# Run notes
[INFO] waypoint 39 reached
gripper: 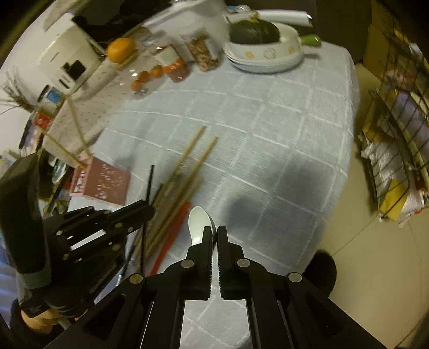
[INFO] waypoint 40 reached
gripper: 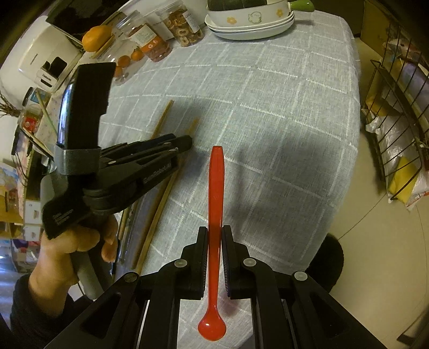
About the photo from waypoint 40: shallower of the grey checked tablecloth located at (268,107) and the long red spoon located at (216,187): The long red spoon
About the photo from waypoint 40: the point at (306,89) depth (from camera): 16 cm
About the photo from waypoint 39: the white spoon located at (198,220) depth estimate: 15 cm
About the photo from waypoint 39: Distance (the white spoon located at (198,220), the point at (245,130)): 16 cm
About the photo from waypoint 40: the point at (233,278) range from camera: 7 cm
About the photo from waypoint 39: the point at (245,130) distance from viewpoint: 24 cm
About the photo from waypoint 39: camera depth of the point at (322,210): 18 cm
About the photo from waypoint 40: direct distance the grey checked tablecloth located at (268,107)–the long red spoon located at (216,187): 13 cm
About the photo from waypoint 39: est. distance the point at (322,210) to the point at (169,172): 24 cm
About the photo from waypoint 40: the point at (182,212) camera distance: 20 cm
